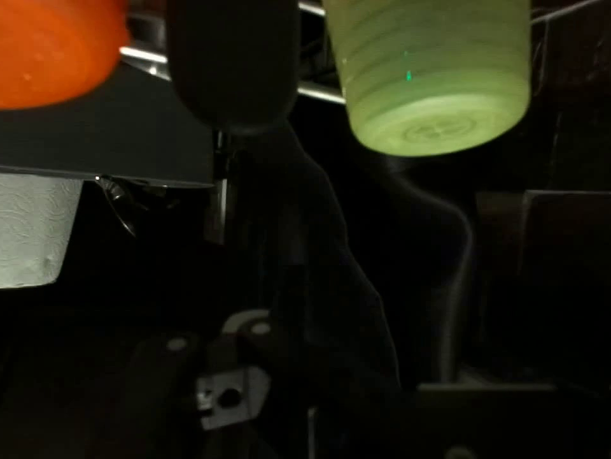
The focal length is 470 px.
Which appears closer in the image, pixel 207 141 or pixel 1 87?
pixel 1 87

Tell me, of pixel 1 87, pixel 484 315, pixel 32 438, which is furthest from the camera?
pixel 32 438

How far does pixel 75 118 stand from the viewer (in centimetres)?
41.3

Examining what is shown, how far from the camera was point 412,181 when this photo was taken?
0.765 feet

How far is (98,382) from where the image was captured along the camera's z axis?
2.982 ft

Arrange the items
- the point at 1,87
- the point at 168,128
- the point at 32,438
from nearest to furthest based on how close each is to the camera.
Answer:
the point at 1,87, the point at 168,128, the point at 32,438

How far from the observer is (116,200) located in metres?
0.436

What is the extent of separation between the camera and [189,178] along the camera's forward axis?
456 millimetres

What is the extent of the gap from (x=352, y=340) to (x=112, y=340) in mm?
983

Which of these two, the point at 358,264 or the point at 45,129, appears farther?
the point at 45,129

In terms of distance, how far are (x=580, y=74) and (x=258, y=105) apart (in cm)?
18.5

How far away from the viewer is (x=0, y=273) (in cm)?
54.7

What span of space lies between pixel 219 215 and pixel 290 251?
510 millimetres

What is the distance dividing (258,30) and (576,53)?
18.3 centimetres

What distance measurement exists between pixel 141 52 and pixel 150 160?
11.85 inches

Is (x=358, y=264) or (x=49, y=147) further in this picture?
(x=49, y=147)

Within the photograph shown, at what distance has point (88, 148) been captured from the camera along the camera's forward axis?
416 millimetres

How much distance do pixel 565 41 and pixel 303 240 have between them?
7.52 inches

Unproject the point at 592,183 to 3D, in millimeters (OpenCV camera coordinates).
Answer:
(142, -23, 221)

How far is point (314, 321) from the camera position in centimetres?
30.7

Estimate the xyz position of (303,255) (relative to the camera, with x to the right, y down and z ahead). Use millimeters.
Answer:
(-1, 17, 313)

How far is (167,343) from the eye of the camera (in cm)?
10.8

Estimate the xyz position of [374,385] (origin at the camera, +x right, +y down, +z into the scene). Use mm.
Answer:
(13, 29, 87)
